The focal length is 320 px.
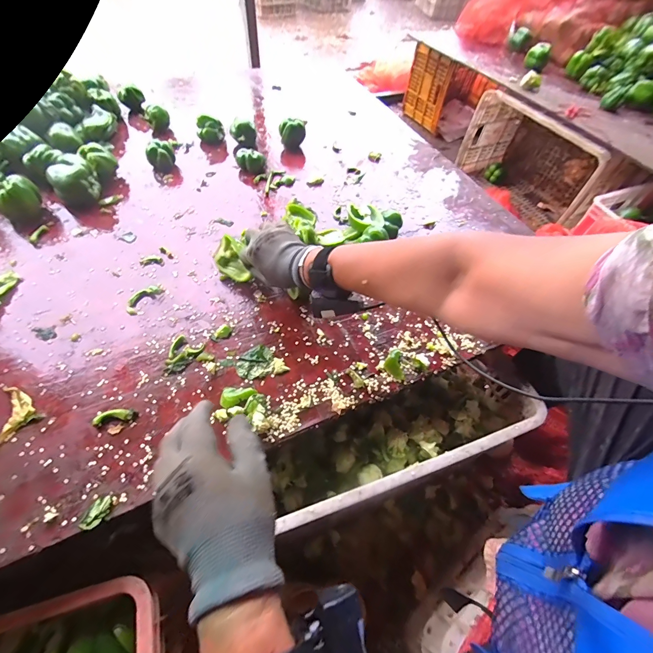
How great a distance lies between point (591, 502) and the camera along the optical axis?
23.0cm

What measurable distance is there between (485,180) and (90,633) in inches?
66.01

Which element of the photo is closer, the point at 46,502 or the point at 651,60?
the point at 46,502

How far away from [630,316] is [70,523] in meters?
0.536

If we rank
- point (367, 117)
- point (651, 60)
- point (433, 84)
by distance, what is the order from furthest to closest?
point (433, 84) → point (651, 60) → point (367, 117)

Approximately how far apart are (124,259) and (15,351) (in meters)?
0.209

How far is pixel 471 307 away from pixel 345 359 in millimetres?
235

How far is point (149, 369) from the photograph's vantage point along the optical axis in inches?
18.22

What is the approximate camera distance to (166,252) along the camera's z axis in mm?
591

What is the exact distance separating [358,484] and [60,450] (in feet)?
1.282

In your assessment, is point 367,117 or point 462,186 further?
point 367,117

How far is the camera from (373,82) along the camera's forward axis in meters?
1.845

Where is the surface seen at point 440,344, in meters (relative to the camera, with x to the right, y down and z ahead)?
(0.182, 0.028, 0.516)

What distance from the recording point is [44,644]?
1.226ft

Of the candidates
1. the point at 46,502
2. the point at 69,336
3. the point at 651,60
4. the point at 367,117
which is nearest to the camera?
the point at 46,502

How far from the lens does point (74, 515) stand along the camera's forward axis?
0.362 meters

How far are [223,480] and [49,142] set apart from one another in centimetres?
84.0

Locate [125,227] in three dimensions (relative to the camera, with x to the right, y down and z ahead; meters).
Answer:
(-0.386, -0.190, 0.621)

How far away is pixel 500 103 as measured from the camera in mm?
1241

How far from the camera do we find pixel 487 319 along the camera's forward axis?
0.926 feet

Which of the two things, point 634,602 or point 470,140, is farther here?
point 470,140

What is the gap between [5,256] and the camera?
1.854 feet

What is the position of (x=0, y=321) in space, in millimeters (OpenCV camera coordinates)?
(-499, -7, 495)
